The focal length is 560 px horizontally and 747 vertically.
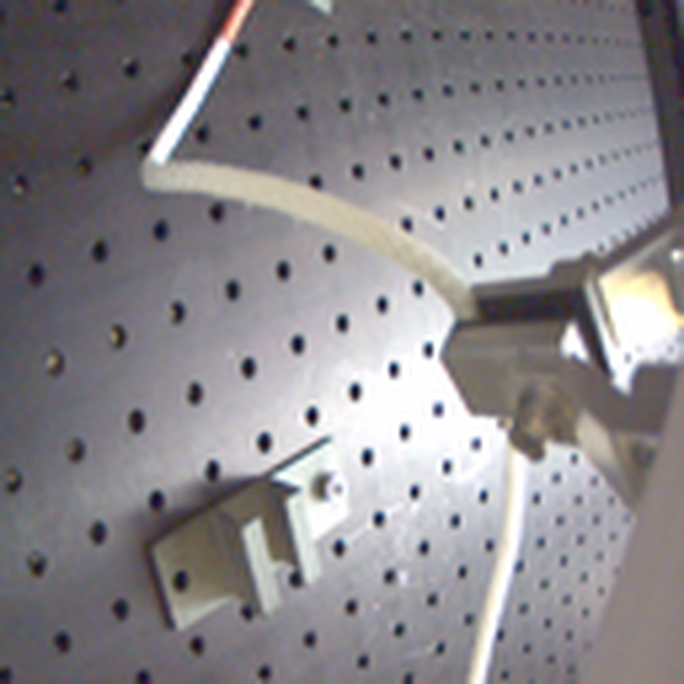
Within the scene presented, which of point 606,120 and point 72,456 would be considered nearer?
point 72,456

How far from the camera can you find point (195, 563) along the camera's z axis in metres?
0.205

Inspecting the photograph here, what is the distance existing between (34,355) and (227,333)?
75mm

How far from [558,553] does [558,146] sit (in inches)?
8.20

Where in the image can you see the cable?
(323, 221)

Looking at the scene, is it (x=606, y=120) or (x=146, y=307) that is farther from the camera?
(x=606, y=120)

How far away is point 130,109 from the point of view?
0.630 feet

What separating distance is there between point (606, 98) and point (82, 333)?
39.4cm

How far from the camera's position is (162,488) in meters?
0.202

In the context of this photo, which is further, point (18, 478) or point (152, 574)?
point (152, 574)

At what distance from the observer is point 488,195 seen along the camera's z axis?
1.021 ft

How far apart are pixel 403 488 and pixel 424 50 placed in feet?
0.560

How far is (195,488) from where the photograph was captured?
0.687ft

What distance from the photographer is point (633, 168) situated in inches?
16.72

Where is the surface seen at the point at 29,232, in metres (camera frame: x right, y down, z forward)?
(-0.109, -0.029, 0.171)

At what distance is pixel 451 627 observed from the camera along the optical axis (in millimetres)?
295

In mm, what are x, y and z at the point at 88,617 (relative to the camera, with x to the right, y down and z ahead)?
(-95, 75, 183)

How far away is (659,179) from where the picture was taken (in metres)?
0.461
